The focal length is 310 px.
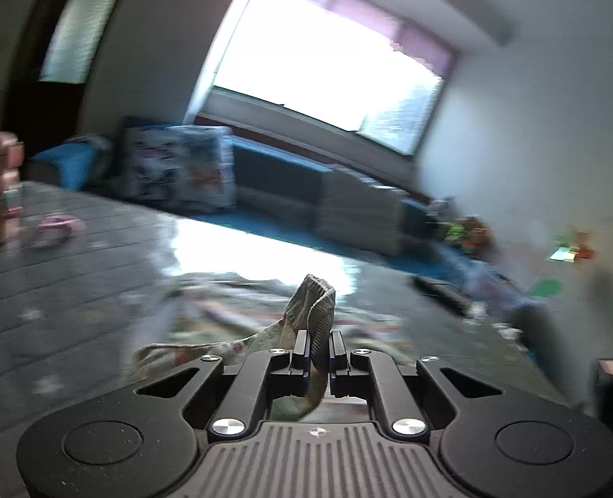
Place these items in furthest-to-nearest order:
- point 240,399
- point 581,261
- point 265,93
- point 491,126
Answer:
point 265,93
point 491,126
point 581,261
point 240,399

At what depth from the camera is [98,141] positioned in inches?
54.18

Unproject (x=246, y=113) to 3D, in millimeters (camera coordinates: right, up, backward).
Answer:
(-511, 1147, -2407)

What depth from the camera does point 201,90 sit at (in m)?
1.867

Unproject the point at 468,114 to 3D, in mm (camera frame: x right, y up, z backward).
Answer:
(1459, 1247, -2360)

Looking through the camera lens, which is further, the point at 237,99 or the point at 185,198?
the point at 237,99

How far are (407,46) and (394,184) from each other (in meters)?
1.458

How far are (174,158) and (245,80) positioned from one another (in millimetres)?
1373

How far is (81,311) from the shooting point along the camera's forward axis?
0.280 metres

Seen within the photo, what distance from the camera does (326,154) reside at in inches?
98.02

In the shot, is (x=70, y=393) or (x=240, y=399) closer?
(x=240, y=399)

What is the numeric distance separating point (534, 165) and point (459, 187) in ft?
2.472

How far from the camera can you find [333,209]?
202.2cm

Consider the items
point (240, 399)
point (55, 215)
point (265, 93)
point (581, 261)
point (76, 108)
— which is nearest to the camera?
point (240, 399)

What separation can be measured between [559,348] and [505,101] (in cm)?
192.3

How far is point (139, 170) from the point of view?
4.581 feet

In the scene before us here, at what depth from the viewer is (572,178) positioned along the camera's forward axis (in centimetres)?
135.1

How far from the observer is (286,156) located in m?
1.990

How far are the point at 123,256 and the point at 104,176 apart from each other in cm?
136.9

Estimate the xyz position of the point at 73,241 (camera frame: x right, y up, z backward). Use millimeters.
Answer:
(-364, 17, -384)

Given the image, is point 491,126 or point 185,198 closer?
point 185,198

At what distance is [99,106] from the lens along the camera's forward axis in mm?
1568

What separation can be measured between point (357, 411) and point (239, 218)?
1513mm
